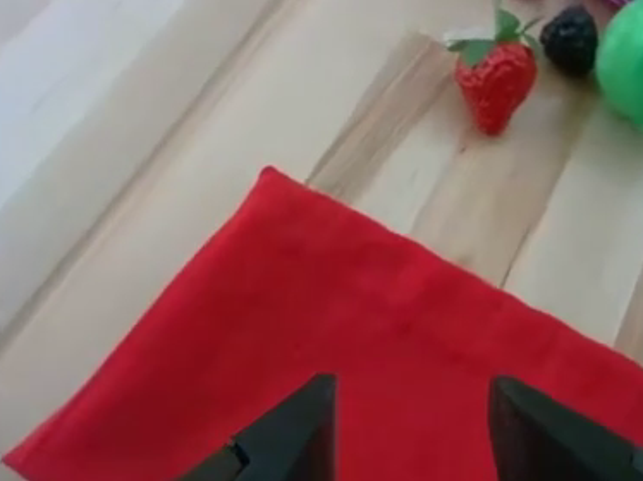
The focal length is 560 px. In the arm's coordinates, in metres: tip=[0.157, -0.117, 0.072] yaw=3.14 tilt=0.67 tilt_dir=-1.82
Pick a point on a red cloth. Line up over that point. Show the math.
Red cloth: pixel (308, 294)
Where the gripper would land: (350, 428)
Gap right in the image ≈ -0.015 m
Gap up in the image ≈ 0.047 m
Image right, in the arm's axes = (cos(yaw), sin(yaw)) = (cos(3.14), sin(3.14)) = (-1.000, 0.002)
Image up, in the arm's axes = (-sin(yaw), cos(yaw)) = (-0.002, -1.000)
Move = gap right * image right + gap up * image up = -0.015 * (-1.000, 0.002) + 0.047 * (-0.002, -1.000) = (0.015, -0.047) m
Target = tip + move = (0.157, -0.117) + (0.015, -0.047) = (0.172, -0.164) m
Distance to move = sqrt(0.015^2 + (-0.047)^2) = 0.049 m
Lined up before the move (within 0.02 m)? 0.049 >= 0.02, so no
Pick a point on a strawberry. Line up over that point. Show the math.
Strawberry: pixel (494, 66)
Where the gripper would land: (350, 428)
Gap right in the image ≈ 0.055 m
Gap up in the image ≈ 0.141 m
Image right, in the arm's axes = (cos(yaw), sin(yaw)) = (cos(3.14), sin(3.14)) = (-1.000, 0.002)
Image up, in the arm's axes = (-sin(yaw), cos(yaw)) = (-0.002, -1.000)
Move = gap right * image right + gap up * image up = 0.055 * (-1.000, 0.002) + 0.141 * (-0.002, -1.000) = (-0.055, -0.141) m
Target = tip + move = (0.157, -0.117) + (-0.055, -0.141) = (0.102, -0.258) m
Distance to move = sqrt((-0.055)^2 + (-0.141)^2) = 0.151 m
Lined up before the move (within 0.02 m)? 0.151 >= 0.02, so no
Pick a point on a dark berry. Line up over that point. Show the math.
Dark berry: pixel (571, 38)
Where the gripper would land: (350, 428)
Gap right in the image ≈ 0.099 m
Gap up in the image ≈ 0.171 m
Image right, in the arm's axes = (cos(yaw), sin(yaw)) = (cos(3.14), sin(3.14)) = (-1.000, 0.002)
Image up, in the arm's axes = (-sin(yaw), cos(yaw)) = (-0.002, -1.000)
Move = gap right * image right + gap up * image up = 0.099 * (-1.000, 0.002) + 0.171 * (-0.002, -1.000) = (-0.099, -0.171) m
Target = tip + move = (0.157, -0.117) + (-0.099, -0.171) = (0.058, -0.288) m
Distance to move = sqrt((-0.099)^2 + (-0.171)^2) = 0.198 m
Lined up before the move (within 0.02 m)? 0.198 >= 0.02, so no
